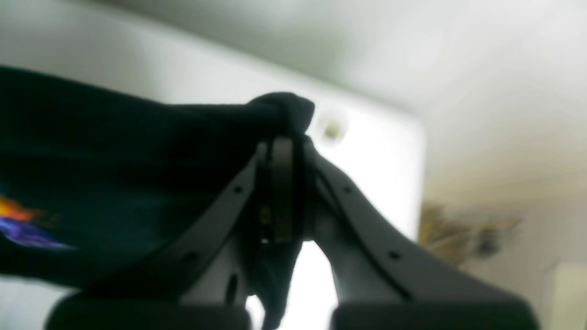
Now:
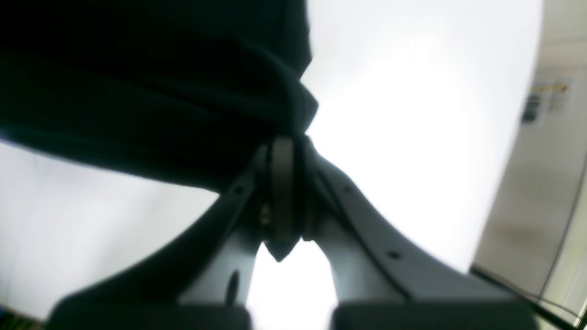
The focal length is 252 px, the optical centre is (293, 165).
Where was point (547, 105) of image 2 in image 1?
[506, 236]
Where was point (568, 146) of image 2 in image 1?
[538, 276]
